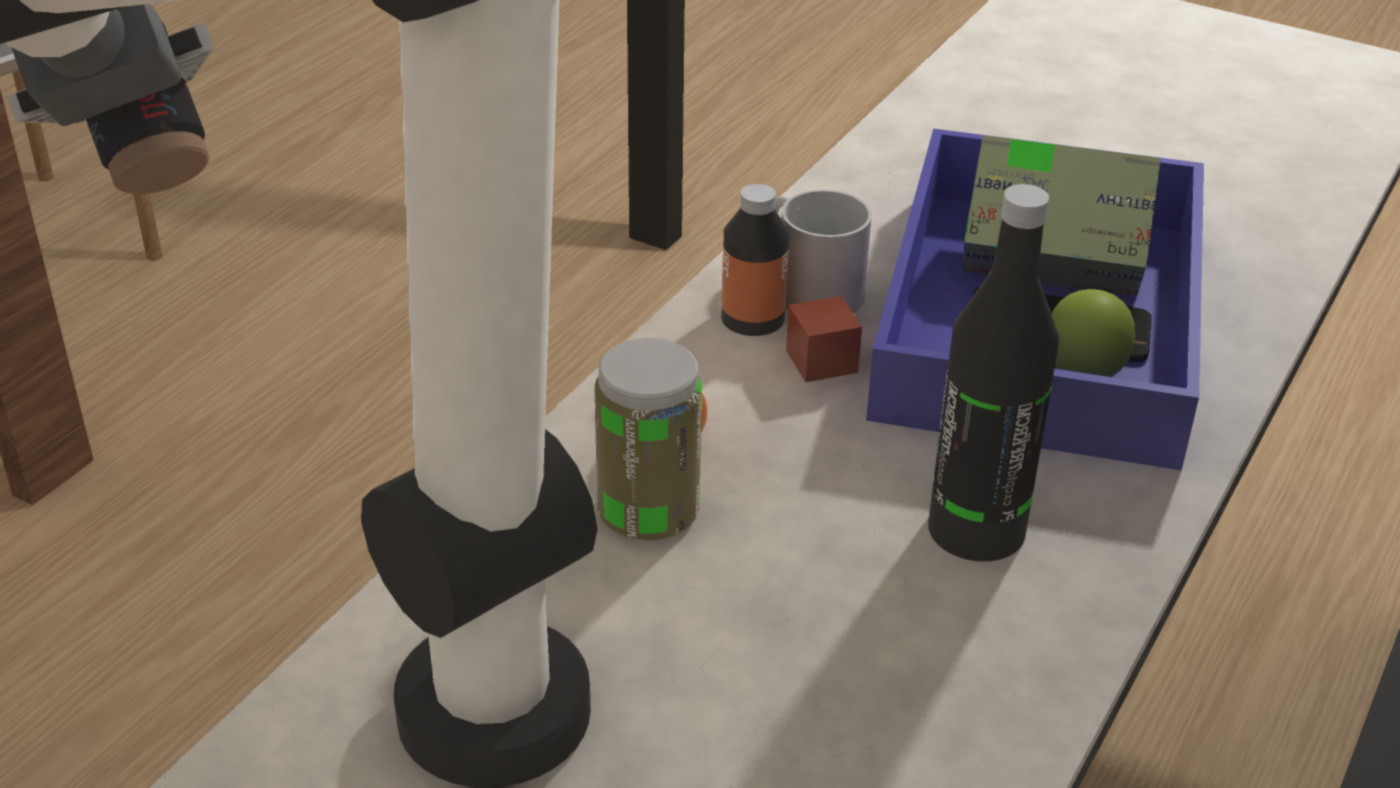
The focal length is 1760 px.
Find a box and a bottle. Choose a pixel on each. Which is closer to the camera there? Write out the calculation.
Box: at (1079, 211), depth ≈ 159.5 cm
Bottle: at (996, 395), depth ≈ 124.4 cm
Depths: 124.4 < 159.5
Closer to the camera: bottle
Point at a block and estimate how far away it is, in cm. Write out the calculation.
Location: (823, 338)
Edges: (817, 300), (830, 377)
Apparent size = √((830 - 817)² + (377 - 300)²) = 78 px
Actual size ≈ 6.7 cm
Depth = focal length · actual size / apparent size = 1760 · 6.7 / 78 = 151.2 cm
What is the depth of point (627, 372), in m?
1.29
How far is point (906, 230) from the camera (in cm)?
157.4
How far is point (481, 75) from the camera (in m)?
0.84
